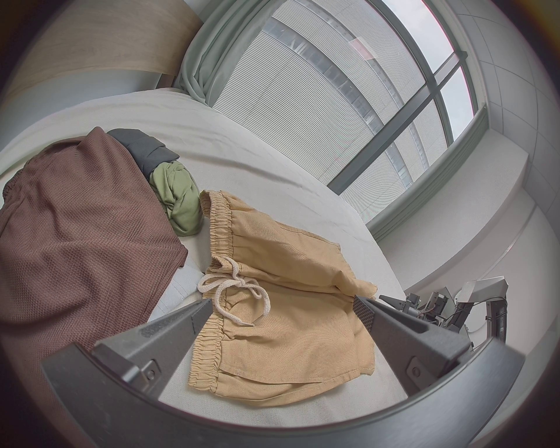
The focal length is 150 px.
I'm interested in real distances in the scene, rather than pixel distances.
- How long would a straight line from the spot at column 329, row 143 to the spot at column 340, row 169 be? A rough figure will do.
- 12 inches
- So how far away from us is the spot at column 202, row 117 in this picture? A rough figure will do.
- 22 inches
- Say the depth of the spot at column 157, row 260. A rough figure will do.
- 5 inches
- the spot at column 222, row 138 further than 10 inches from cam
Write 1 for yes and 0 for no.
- 1
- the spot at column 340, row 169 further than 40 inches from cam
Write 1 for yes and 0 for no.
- 1
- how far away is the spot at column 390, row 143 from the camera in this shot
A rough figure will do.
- 43 inches
